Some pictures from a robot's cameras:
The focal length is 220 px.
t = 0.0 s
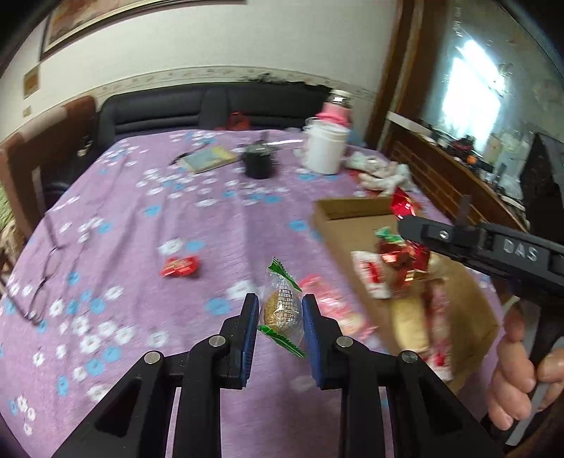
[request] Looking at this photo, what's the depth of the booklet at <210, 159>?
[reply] 42.4 centimetres
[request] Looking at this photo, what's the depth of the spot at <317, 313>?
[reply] 9.9 centimetres
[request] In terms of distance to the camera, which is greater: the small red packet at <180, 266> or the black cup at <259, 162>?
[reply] The black cup
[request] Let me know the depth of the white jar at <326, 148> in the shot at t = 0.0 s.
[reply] 41.4 centimetres
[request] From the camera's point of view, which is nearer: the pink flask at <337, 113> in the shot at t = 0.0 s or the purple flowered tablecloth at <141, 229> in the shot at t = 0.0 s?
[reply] The purple flowered tablecloth
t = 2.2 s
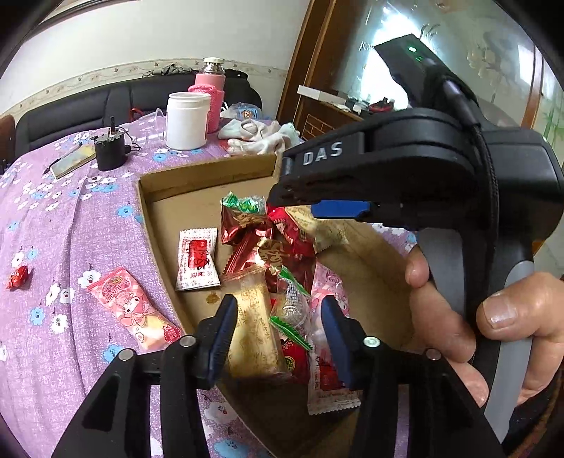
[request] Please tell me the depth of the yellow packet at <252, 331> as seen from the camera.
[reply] 13.6 centimetres
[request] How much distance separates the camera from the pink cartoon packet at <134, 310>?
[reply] 12.6 centimetres
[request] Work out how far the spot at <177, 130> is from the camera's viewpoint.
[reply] 32.6 centimetres
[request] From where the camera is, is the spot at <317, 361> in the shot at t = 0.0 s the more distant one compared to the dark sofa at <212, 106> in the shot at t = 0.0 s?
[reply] No
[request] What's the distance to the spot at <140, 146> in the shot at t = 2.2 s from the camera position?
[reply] 33.2 centimetres
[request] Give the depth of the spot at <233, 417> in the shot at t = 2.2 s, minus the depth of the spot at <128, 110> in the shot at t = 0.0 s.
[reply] -88.1 centimetres
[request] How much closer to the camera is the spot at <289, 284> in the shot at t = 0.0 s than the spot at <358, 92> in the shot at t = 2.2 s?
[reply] 89.9 centimetres
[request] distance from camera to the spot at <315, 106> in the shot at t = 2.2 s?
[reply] 110.2 centimetres
